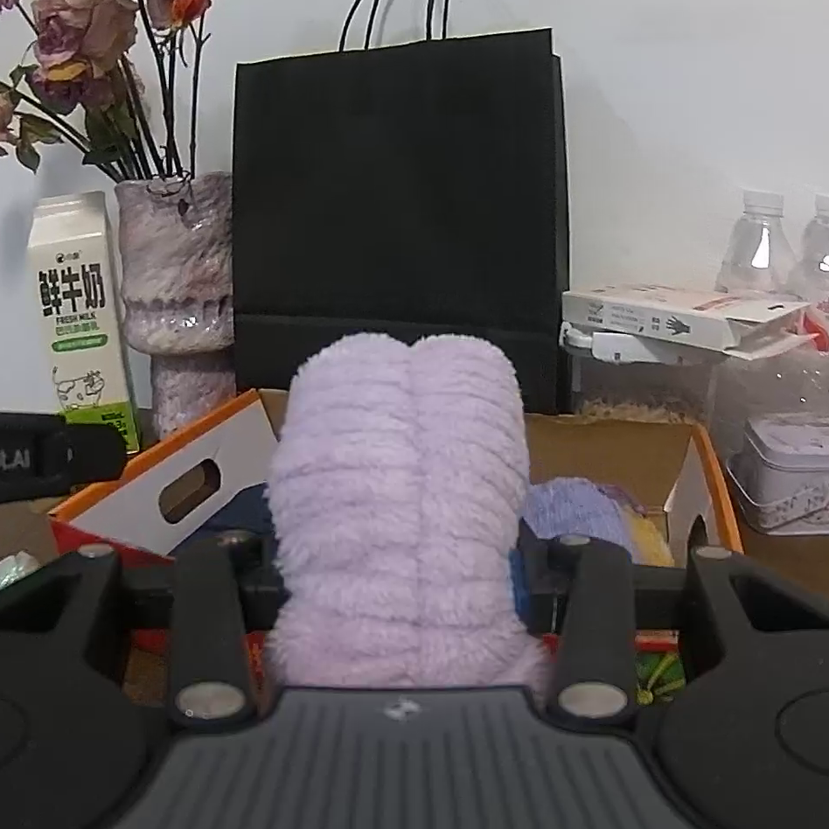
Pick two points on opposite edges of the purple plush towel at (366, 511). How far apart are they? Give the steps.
True size ≈ 3.9 cm
Edge pixels: (271, 513), (519, 510)
Apparent size = sqrt((519 - 271)^2 + (513 - 510)^2) = 248 px
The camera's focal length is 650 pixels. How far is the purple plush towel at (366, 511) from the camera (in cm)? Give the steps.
Depth = focal length * true size / apparent size = 650 * 3.9 / 248 = 10.2 cm
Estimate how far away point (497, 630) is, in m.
0.086
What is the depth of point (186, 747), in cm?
4.8
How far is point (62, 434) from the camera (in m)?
0.127
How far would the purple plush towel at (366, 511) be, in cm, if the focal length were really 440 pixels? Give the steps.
Depth = focal length * true size / apparent size = 440 * 3.9 / 248 = 6.9 cm
